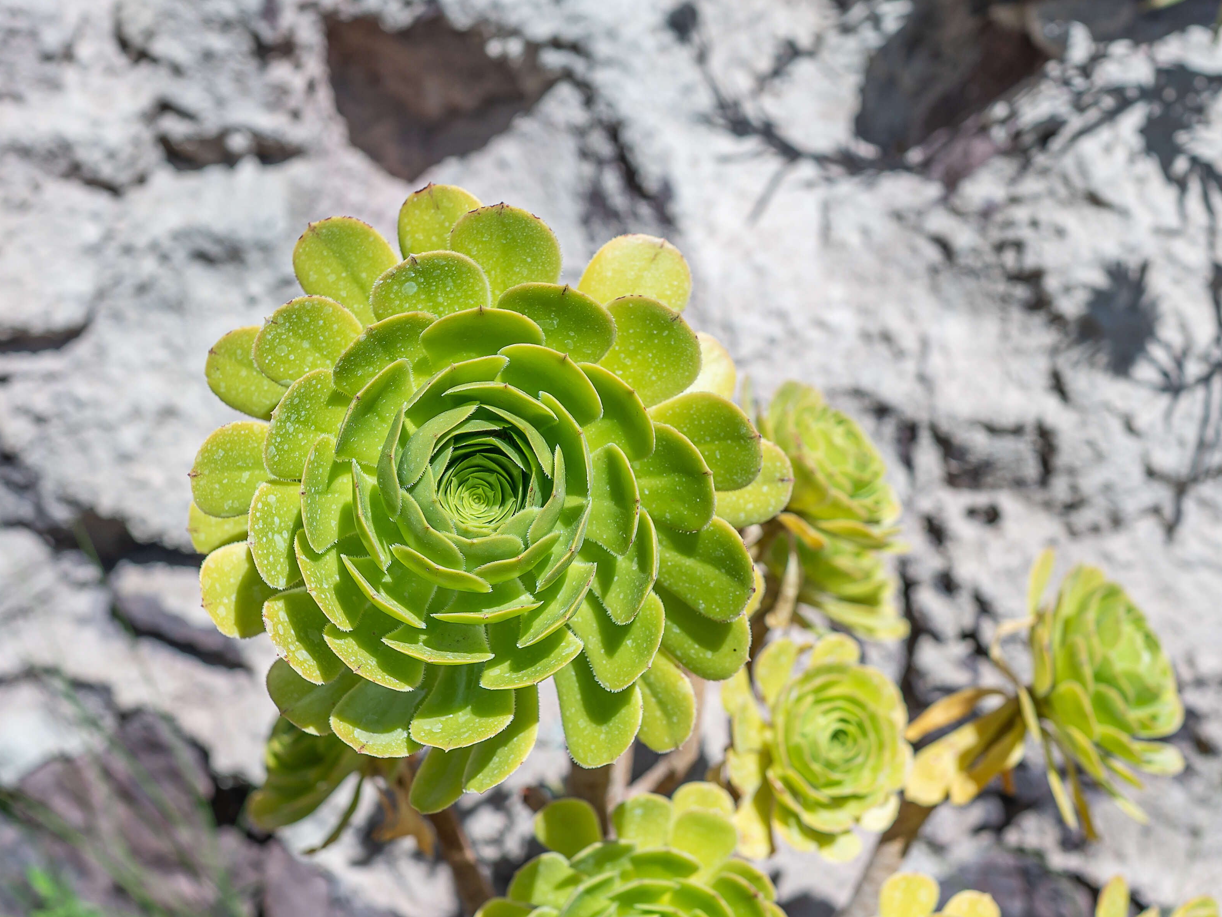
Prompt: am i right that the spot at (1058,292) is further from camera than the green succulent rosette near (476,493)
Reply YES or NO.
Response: YES.

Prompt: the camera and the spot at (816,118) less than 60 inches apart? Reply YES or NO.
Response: YES.

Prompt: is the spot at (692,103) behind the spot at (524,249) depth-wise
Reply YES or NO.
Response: YES.

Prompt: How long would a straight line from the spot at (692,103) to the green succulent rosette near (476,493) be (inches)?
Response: 18 inches

